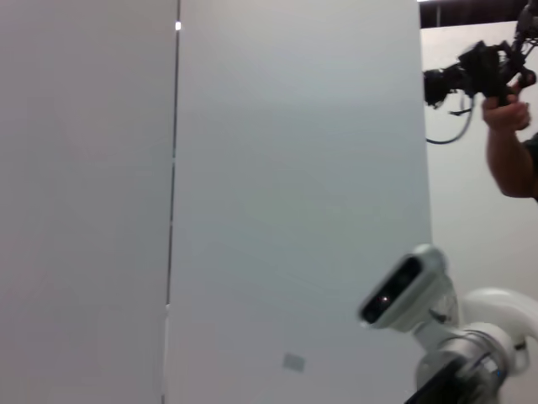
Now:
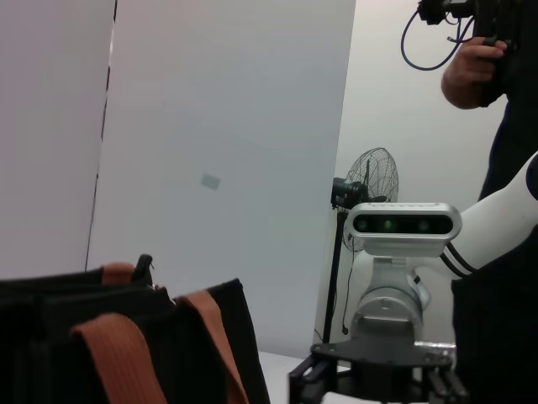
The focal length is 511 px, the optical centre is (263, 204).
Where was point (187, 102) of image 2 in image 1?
[256, 274]
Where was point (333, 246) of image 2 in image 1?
hidden
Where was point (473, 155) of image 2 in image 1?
[531, 262]
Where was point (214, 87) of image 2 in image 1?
[285, 254]
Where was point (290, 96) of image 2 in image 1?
[371, 256]
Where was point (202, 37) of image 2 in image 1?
[266, 204]
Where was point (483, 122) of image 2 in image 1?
[534, 227]
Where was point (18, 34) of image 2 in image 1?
[84, 237]
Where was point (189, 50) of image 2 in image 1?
[254, 219]
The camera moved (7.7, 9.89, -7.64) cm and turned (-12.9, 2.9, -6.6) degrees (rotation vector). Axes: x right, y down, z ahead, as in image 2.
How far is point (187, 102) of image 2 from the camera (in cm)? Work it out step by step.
In image 1: (256, 274)
Lens distortion: small
With the camera's turn undone = (256, 274) rotated by (12.9, -2.9, 6.6) degrees = (229, 156)
Parallax in y = 156 - 102 = 54 px
Pixels from centre = 156 - 204 = -48 px
Depth = (focal length × move down - pixels from centre × move ahead) / parallax = (511 × 9.89 - (-48) × (-7.64)) / 54 = (5053.79 - 366.72) / 54 = 4687.07 / 54 = 86.8 cm
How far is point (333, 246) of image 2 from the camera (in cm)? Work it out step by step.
In image 1: hidden, so can't triangulate
Estimated depth ≈ 288.6 cm
